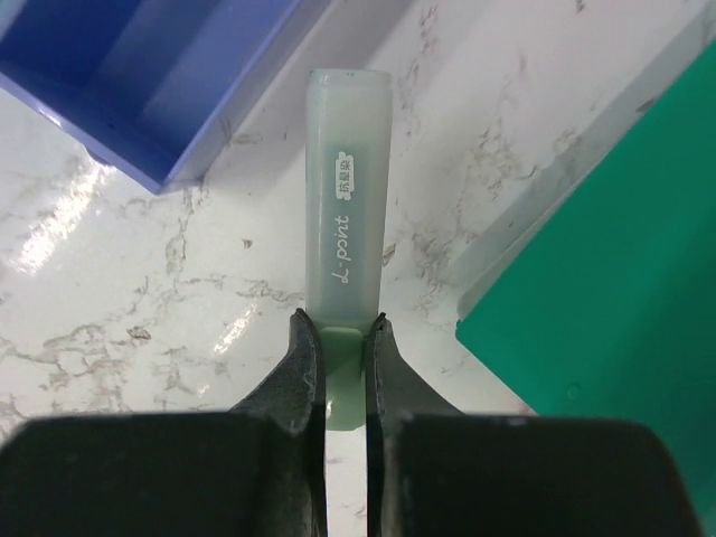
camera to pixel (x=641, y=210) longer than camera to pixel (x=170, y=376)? No.
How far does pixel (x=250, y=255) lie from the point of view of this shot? 24.8 centimeters.
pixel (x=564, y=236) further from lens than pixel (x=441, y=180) No.
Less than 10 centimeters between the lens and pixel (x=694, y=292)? No.
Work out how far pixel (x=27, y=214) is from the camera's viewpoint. 23.2 centimeters.
